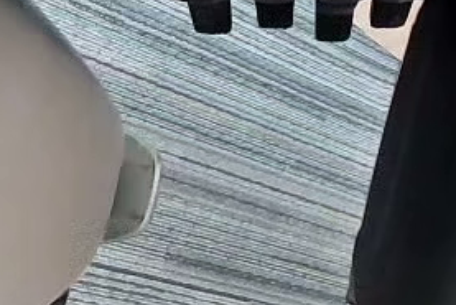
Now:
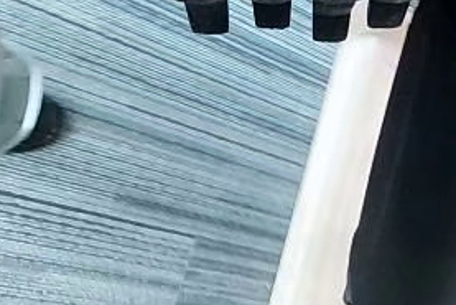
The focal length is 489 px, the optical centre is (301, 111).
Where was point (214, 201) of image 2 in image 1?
[269, 260]
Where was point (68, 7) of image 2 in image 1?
[119, 55]
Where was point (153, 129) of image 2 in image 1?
[205, 181]
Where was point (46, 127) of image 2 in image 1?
hidden
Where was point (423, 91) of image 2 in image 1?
on the gripper
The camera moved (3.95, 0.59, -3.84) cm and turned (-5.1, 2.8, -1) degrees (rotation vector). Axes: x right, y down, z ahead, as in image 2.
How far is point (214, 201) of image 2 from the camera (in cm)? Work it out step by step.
Same point in image 1: (269, 260)
Lens distortion: small
With the camera's turn undone = (269, 260) rotated by (5.1, -2.8, 1) degrees = (244, 213)
Shift in x = 244 - 214 = 30 px
Pixels from centre = 244 - 301 = -57 px
Depth = (focal length · move right - pixels from centre · move ahead) / shift = (489 · 3.95 - (-57) · (-3.84)) / 30 = (1931.55 - 218.88) / 30 = 1712.67 / 30 = 57.1 cm
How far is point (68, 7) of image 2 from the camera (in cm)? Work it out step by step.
Same point in image 1: (119, 55)
Lens distortion: small
With the camera's turn undone = (119, 55) rotated by (5.1, -2.8, 1) degrees = (90, 5)
Shift in x = 90 - 68 = 22 px
Pixels from centre = 90 - 301 = -211 px
Depth = (focal length · move right - pixels from centre · move ahead) / shift = (489 · 3.95 - (-211) · (-3.84)) / 22 = (1931.55 - 810.24) / 22 = 1121.31 / 22 = 51.0 cm
